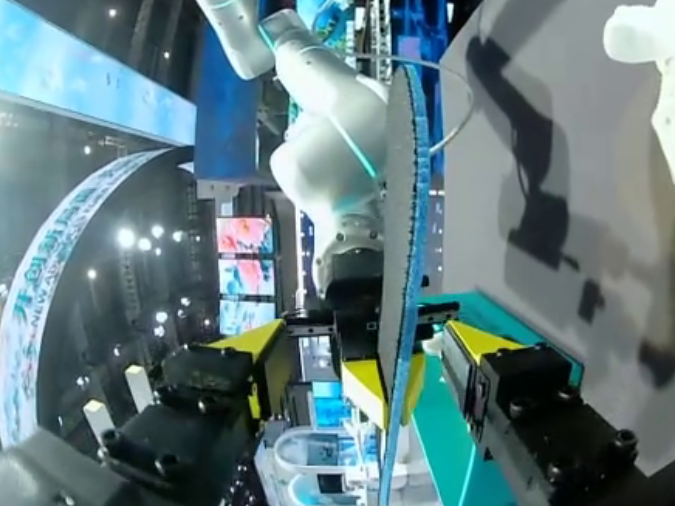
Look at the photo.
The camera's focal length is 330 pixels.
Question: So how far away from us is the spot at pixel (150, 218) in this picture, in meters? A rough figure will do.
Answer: 5.10m

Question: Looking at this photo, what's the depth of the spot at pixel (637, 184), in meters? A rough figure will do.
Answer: 0.21m

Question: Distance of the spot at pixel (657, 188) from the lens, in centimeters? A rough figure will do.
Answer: 18cm

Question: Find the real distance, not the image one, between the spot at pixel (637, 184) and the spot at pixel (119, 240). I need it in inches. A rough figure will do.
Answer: 223in

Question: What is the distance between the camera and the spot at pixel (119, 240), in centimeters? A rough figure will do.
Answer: 442cm

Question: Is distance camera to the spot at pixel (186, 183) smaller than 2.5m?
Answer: no

